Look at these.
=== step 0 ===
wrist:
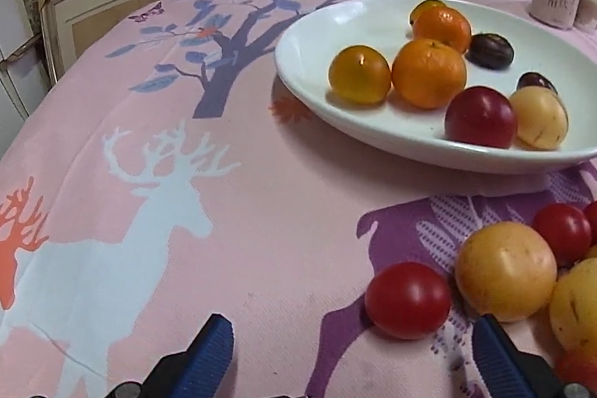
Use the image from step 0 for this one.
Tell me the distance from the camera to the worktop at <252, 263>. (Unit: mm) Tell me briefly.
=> The worktop at <252, 263> sits about 158 mm away.
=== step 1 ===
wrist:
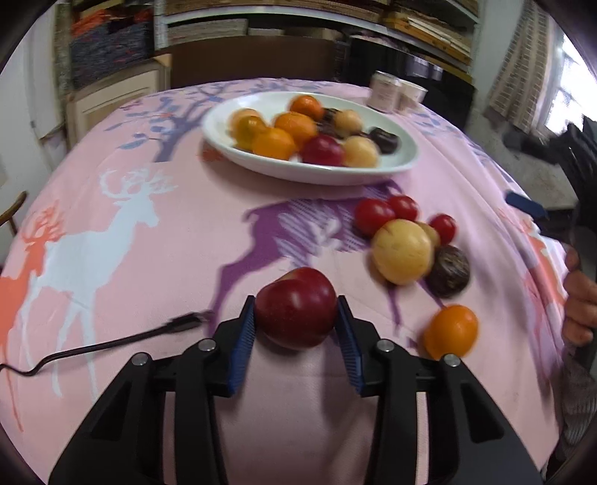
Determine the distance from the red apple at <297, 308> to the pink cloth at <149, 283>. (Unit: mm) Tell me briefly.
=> Roughly 102 mm in a straight line.
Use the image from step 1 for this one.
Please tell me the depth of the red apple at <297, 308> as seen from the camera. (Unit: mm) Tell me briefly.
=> Depth: 95 mm.
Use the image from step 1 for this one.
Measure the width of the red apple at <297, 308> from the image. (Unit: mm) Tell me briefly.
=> Something like 39 mm.
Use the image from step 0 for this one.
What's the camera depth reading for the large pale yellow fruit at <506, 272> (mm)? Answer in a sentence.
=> The large pale yellow fruit at <506, 272> sits about 126 mm away.
